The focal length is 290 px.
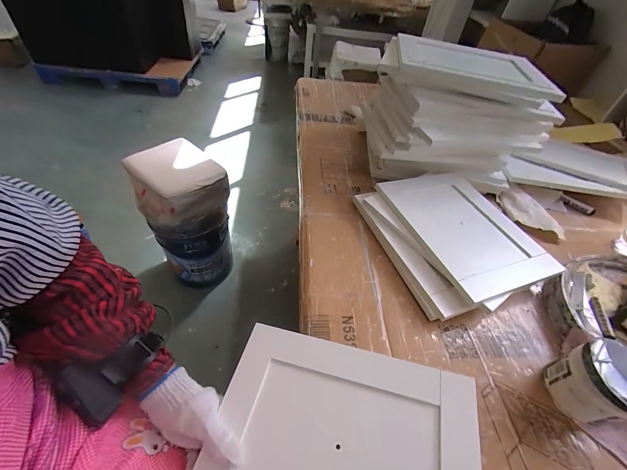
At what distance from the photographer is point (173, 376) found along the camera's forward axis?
343 mm

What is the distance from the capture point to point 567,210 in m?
0.67

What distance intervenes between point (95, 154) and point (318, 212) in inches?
70.59

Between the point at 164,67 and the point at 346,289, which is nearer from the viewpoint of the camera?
the point at 346,289

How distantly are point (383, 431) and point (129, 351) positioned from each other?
0.30m

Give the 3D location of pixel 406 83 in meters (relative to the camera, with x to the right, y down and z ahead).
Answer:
(0.168, -0.275, 0.525)

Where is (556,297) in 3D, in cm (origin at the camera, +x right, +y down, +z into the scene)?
(39.4, 10.1, 47.2)

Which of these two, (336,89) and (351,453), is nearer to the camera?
(351,453)

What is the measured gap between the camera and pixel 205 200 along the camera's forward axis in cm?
93.5

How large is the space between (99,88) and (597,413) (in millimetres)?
2709

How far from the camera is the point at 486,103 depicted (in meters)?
0.51

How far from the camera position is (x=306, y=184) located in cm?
63.8

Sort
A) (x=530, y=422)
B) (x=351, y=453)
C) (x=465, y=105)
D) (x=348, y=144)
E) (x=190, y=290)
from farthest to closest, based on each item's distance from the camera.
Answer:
(x=190, y=290)
(x=348, y=144)
(x=465, y=105)
(x=530, y=422)
(x=351, y=453)

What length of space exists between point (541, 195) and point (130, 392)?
2.821ft

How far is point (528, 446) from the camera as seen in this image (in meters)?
0.35

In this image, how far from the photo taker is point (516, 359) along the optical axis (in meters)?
0.42

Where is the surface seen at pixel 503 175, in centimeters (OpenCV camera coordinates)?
(41.7, -13.0, 63.9)

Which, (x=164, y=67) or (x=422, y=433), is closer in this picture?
(x=422, y=433)

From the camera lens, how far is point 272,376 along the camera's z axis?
14.61 inches

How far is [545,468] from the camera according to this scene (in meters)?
0.33

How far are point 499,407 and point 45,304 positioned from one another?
535 millimetres

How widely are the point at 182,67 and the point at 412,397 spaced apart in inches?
99.14

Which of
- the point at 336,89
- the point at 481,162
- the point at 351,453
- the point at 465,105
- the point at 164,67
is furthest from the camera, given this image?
the point at 164,67
